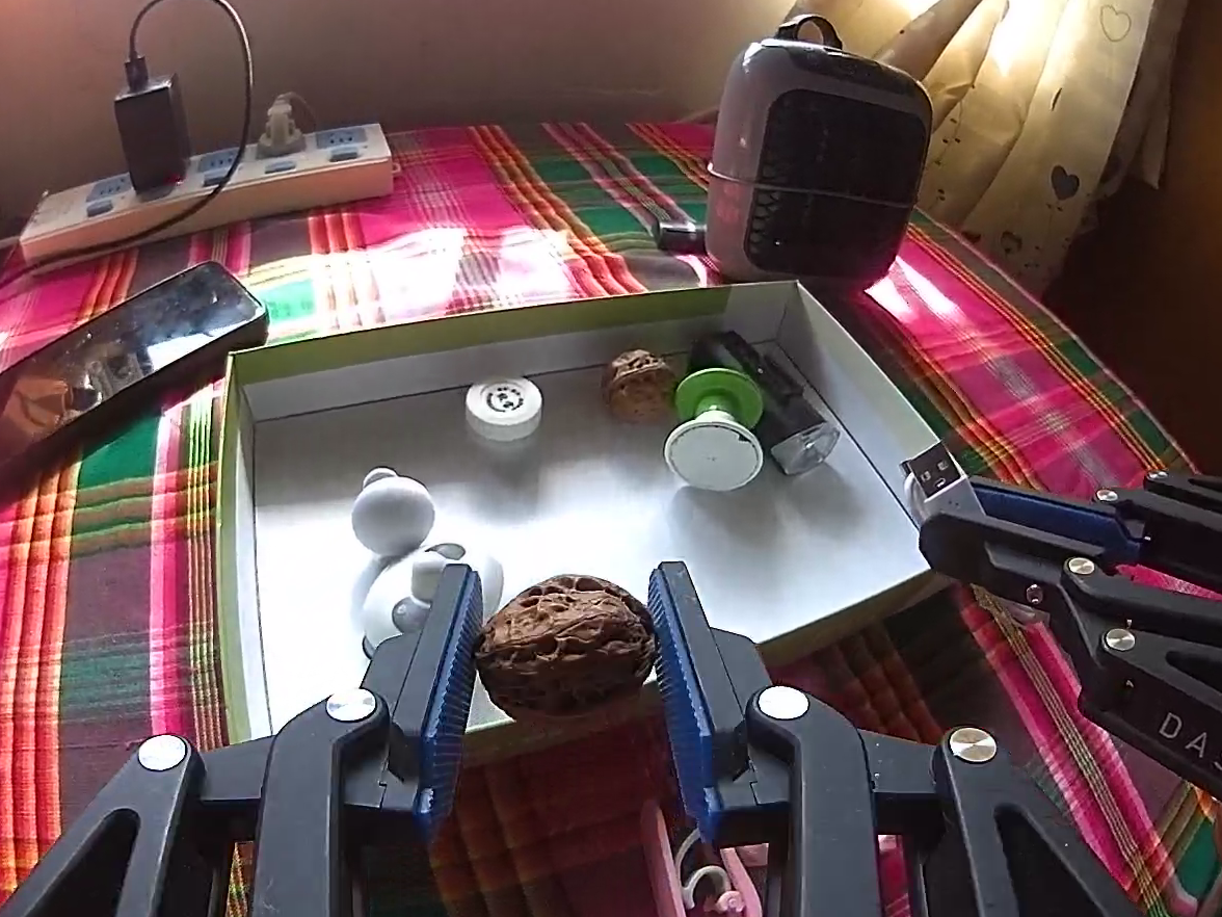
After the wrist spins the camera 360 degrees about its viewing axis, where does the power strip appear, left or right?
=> left
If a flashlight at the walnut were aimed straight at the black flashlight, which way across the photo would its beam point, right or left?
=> right
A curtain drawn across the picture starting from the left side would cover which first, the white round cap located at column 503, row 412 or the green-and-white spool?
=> the white round cap
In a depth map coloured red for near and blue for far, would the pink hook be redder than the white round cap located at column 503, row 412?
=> yes
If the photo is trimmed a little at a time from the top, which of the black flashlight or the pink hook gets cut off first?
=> the black flashlight
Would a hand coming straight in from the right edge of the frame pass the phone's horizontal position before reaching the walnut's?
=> no
